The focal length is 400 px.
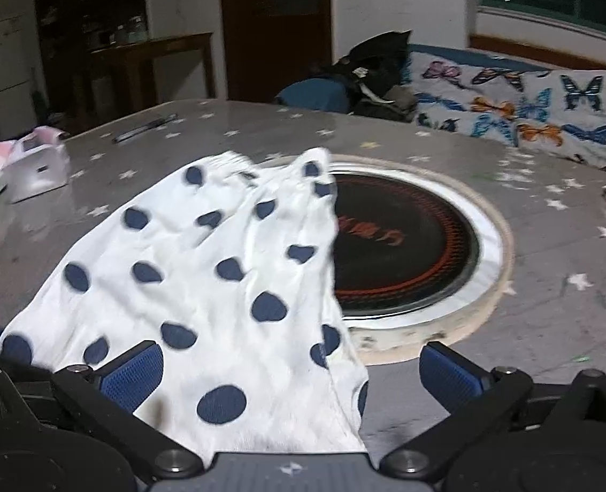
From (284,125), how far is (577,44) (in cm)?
221.4

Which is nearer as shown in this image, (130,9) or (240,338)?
(240,338)

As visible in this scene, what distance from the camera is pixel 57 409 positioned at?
7.1 cm

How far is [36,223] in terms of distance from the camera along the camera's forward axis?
0.360 m

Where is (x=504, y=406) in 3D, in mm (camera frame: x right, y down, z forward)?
(40, 32, 68)

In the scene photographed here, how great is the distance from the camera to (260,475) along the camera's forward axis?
2.09 inches

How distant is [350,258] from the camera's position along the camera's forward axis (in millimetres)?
300

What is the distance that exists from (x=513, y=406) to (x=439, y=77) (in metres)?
1.905

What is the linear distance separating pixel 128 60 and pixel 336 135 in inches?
82.16

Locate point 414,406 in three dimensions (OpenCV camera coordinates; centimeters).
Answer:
(5.7, 8.0, 18.5)

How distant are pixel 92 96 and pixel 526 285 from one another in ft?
14.499

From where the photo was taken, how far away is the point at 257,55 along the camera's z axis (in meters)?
2.440

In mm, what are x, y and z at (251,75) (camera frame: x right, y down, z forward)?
(-342, -1157, 2533)

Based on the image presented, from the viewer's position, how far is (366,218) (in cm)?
35.3

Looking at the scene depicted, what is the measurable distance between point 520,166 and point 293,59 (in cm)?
217.8

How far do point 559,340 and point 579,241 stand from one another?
14.7 cm

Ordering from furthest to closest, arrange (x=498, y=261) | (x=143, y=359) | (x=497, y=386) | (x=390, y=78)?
(x=390, y=78)
(x=498, y=261)
(x=143, y=359)
(x=497, y=386)

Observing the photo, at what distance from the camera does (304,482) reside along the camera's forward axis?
5.2 centimetres

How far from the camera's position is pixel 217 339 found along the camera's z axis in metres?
0.206

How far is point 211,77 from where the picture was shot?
2666mm

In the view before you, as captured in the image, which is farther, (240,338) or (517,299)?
(517,299)

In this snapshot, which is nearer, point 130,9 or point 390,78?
point 390,78

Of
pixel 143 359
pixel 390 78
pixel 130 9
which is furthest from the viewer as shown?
pixel 130 9
